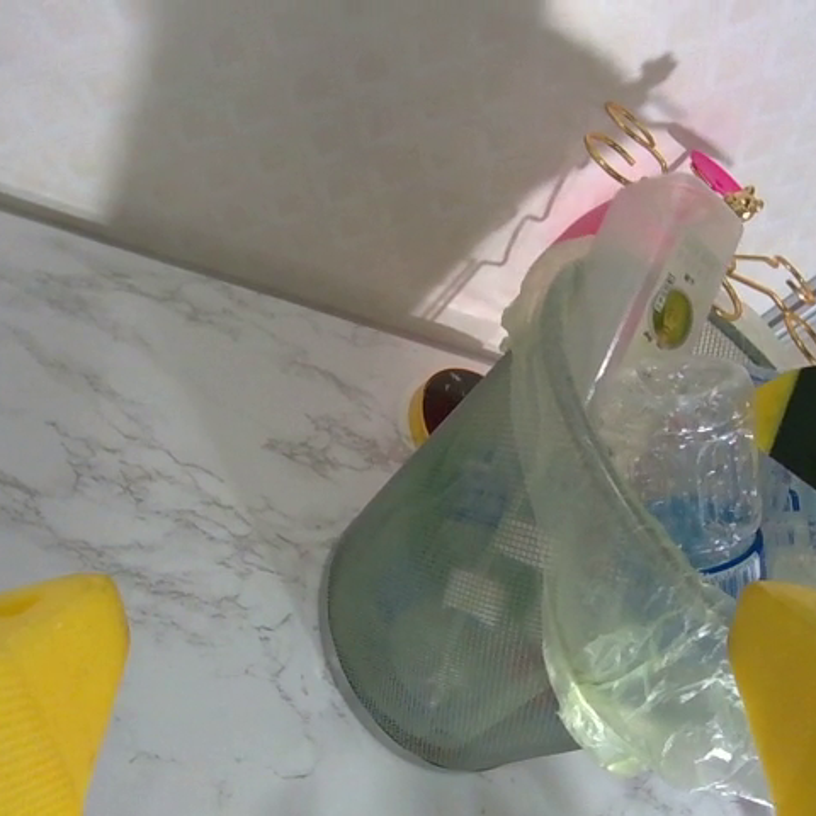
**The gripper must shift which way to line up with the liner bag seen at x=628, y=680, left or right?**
right

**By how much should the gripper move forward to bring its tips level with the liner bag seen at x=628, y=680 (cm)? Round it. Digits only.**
11

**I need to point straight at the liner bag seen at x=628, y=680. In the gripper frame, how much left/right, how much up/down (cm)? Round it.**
8 to the right, 16 down

